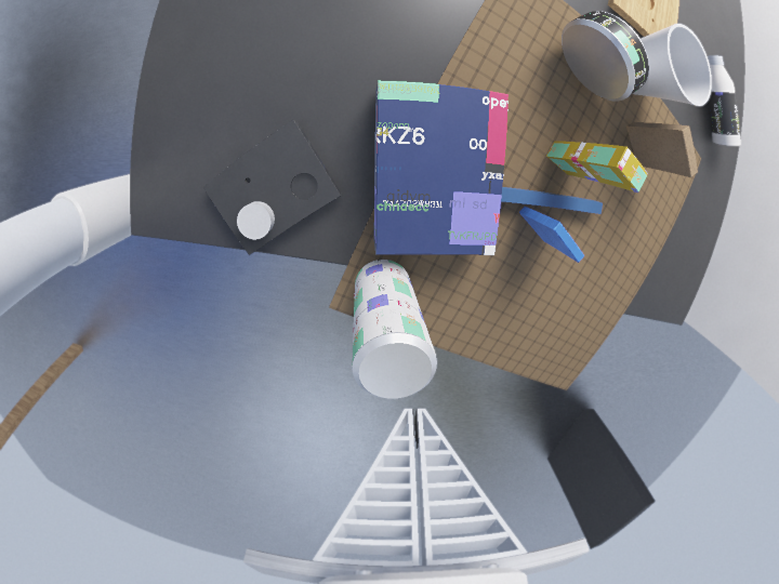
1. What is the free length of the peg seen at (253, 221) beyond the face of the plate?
0.5 inches
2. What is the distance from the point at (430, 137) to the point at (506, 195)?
3.7 inches
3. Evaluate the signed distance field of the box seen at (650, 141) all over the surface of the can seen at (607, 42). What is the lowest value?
1.8 inches
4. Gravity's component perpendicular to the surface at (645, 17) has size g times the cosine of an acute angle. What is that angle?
0°
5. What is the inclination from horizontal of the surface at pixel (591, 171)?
90°
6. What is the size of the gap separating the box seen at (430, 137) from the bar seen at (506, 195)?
0.3 inches
